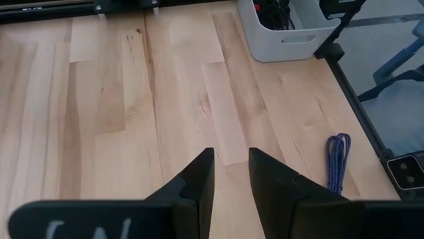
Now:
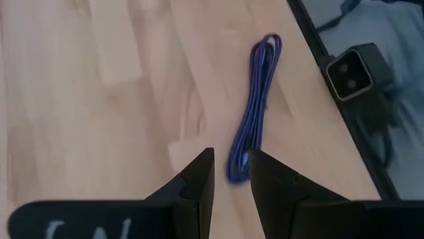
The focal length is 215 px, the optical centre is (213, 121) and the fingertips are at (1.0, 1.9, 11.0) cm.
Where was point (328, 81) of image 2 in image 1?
[388, 172]
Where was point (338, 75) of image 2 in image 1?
[398, 170]
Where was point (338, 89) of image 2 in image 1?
[398, 180]
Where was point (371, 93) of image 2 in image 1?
out of view
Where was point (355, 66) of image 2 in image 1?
[415, 168]
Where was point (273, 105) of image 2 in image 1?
[346, 188]
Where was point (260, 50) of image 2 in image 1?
[335, 146]
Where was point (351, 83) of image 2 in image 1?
[410, 179]
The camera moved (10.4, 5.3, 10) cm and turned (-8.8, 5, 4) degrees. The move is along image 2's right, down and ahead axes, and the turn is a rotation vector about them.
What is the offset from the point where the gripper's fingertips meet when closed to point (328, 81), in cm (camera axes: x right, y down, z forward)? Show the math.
Match in image 1: (388, 172)
Lens distortion: small
Corrected for the turn = (388, 172) rotated by (8.8, -5, -4) degrees = (358, 125)
Shift in y = 125 - 81 = 44 px
Pixels from centre = 125 - 121 = 4 px
Depth = (focal length × move down - pixels from centre × move ahead) / shift = (215 × 5.3 - 4 × 10) / 44 = (1139.5 - 40) / 44 = 1099.5 / 44 = 25.0 cm
Right of the camera = (x - centre x) × depth / focal length = (328 - 213) × 25.0 / 215 = 13.4 cm
Down from the camera = (y - centre y) × depth / focal length = (81 - 121) × 25.0 / 215 = -4.7 cm
Offset = (right, down, depth) - fingertips = (13.4, -4.7, 25.0) - (1.0, 1.9, 11.0) = (12.4, -6.6, 14.0) cm
Is that point where the fingertips would close? no
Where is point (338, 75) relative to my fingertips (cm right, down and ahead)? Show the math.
Match in image 1: (398, 170)
Lens distortion: small
Corrected for the turn = (398, 170) rotated by (8.8, -5, -4) degrees = (366, 123)
Shift in y = 123 - 75 = 48 px
Pixels from centre = 123 - 121 = 2 px
Depth = (focal length × move down - pixels from centre × move ahead) / shift = (215 × 5.3 - 2 × 10) / 48 = (1139.5 - 20) / 48 = 1119.5 / 48 = 23.3 cm
Right of the camera = (x - centre x) × depth / focal length = (338 - 213) × 23.3 / 215 = 13.5 cm
Down from the camera = (y - centre y) × depth / focal length = (75 - 121) × 23.3 / 215 = -5.0 cm
Offset = (right, down, depth) - fingertips = (13.5, -5.0, 23.3) - (1.0, 1.9, 11.0) = (12.5, -6.9, 12.3) cm
Is that point where the fingertips would close? no
